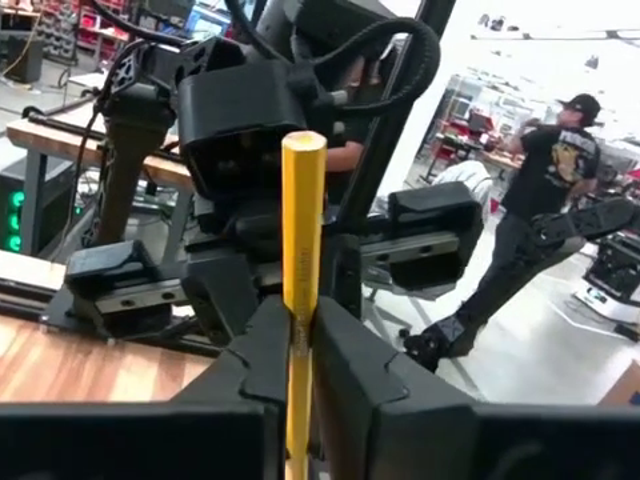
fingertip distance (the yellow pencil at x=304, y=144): 5 centimeters
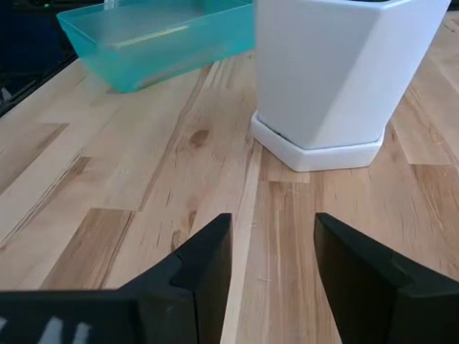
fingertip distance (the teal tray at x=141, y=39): 34 centimeters
